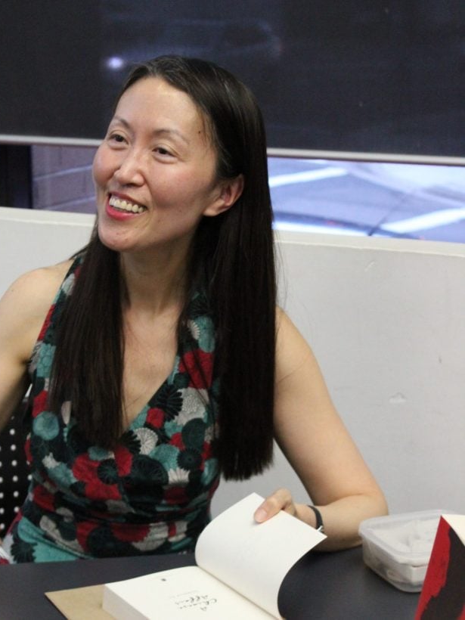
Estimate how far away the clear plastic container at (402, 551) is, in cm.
162.4
